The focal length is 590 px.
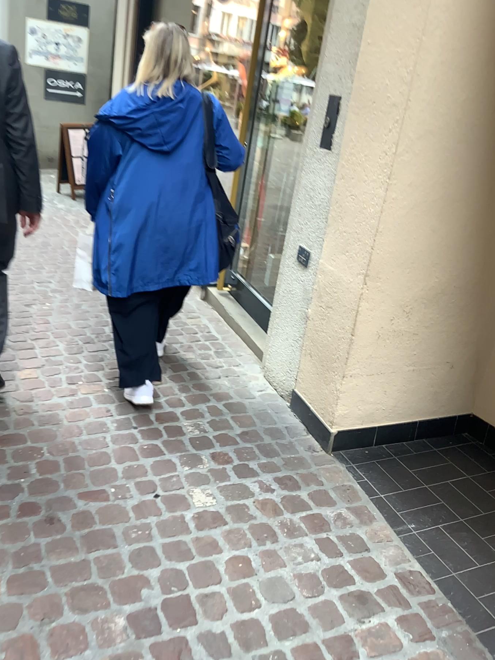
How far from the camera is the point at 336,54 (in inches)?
89.0

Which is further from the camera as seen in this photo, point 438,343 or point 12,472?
point 438,343

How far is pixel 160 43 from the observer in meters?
2.28

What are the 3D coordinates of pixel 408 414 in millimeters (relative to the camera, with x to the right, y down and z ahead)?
(688, 362, 2509)

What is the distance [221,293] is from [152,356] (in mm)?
1484

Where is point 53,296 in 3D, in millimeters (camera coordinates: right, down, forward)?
(-1235, -214, 3742)

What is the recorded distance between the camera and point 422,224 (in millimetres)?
2119

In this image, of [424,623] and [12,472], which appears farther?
[12,472]

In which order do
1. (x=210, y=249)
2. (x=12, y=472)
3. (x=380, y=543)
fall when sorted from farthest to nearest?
(x=210, y=249)
(x=12, y=472)
(x=380, y=543)

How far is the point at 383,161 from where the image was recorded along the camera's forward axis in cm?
206

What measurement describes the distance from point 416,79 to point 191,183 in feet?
3.19

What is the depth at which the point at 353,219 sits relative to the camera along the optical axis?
2263 mm

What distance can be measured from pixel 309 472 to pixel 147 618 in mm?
891

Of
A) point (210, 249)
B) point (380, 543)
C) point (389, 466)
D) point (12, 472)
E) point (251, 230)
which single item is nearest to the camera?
point (380, 543)

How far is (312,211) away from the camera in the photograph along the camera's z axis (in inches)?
99.7

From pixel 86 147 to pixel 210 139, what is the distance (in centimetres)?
52

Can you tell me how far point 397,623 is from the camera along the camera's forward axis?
1625 mm

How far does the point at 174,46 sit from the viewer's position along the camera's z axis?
2292 millimetres

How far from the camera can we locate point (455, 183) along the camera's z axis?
2.09m

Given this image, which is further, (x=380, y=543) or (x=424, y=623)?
(x=380, y=543)

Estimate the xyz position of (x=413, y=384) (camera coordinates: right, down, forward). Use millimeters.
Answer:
(694, 227, 2446)

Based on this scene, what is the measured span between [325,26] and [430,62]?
603 mm

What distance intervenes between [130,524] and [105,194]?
1.32 metres
